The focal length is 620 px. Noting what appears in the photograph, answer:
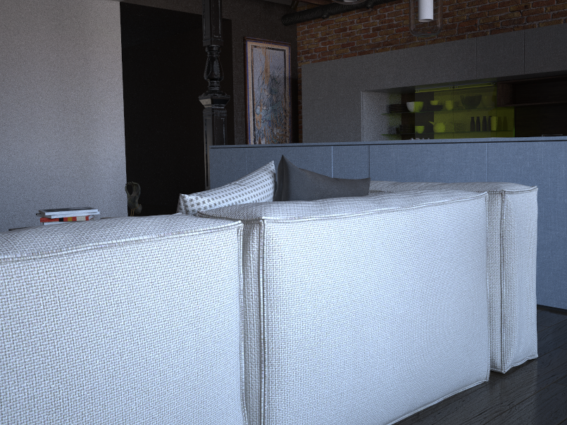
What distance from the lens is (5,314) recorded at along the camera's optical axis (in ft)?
3.43

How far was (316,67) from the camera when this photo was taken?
23.8 feet

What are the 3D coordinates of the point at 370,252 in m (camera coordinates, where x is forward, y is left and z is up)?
(1.66, -0.23, -0.11)

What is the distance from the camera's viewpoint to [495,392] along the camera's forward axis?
6.68 feet

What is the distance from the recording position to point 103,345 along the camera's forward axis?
114 centimetres

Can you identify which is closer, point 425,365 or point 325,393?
point 325,393

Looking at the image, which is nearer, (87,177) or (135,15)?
(87,177)

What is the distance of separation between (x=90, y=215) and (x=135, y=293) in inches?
88.6

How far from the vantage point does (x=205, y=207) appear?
1666 millimetres

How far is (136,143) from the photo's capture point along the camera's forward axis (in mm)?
9688

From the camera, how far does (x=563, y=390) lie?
2044 mm

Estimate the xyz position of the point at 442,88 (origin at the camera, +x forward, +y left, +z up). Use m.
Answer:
(6.39, -1.65, 1.29)

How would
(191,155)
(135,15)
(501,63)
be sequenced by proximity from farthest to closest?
(191,155), (135,15), (501,63)

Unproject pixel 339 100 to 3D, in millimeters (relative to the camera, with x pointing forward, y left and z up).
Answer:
(7026, -630, 1272)

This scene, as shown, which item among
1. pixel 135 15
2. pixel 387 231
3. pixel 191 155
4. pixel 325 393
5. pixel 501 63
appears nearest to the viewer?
pixel 325 393

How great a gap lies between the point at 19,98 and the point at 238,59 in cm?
276

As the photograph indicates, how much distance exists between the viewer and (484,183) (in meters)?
2.27

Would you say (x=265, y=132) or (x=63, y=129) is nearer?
(x=63, y=129)

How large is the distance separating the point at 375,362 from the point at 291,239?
16.9 inches

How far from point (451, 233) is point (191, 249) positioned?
939 mm

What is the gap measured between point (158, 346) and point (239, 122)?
6.81 metres

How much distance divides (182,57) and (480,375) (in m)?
7.30

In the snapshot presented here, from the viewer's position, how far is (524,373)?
86.7 inches
